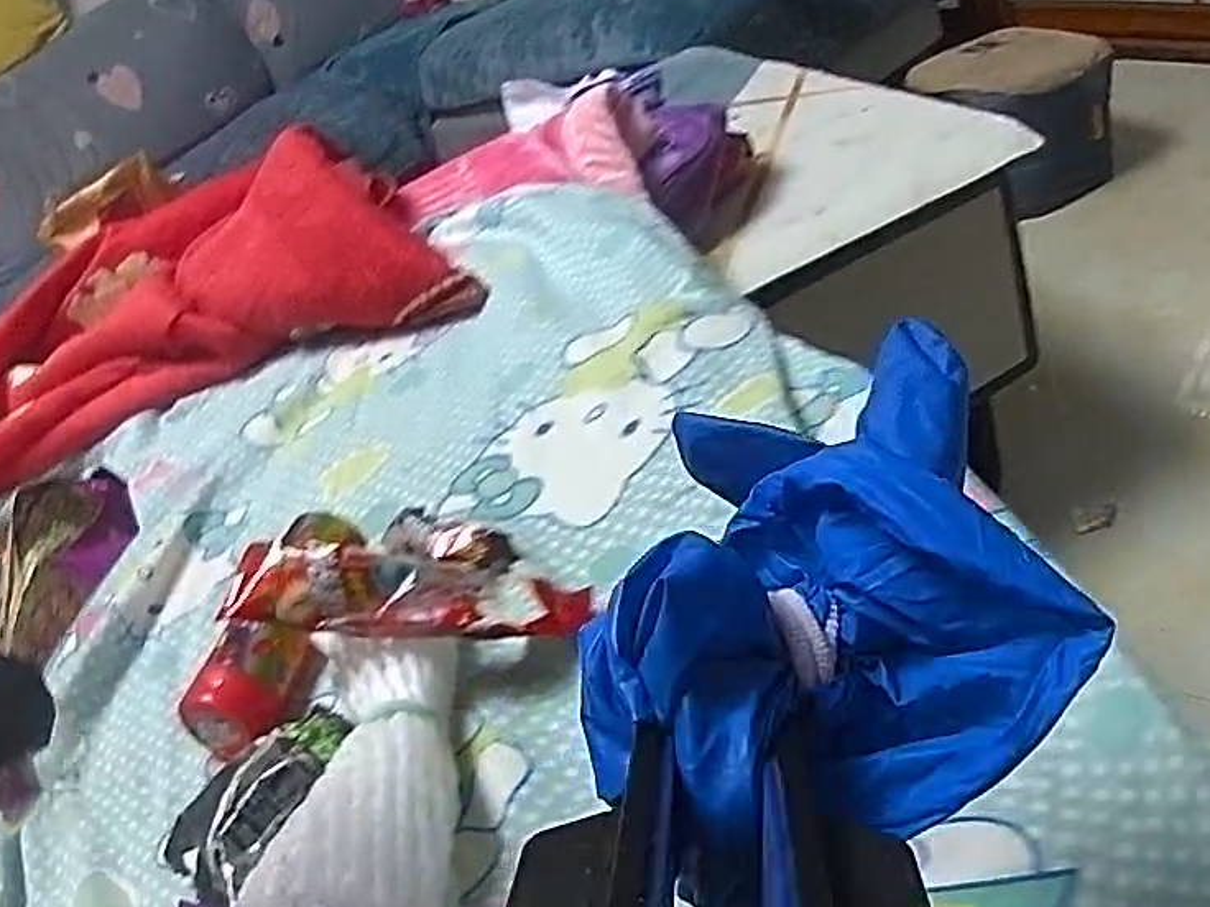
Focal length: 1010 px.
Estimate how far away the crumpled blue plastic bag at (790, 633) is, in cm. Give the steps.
Physical size ~ 5.9 cm
Edge pixels: (589, 755), (990, 512)
Apparent size = sqrt((990 - 589)**2 + (755 - 512)**2) = 469 px
Depth = focal length * physical size / apparent size = 1010 * 5.9 / 469 = 12.7 cm
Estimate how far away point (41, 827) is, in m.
0.297
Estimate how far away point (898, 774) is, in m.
0.111
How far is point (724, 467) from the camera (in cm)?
15.2
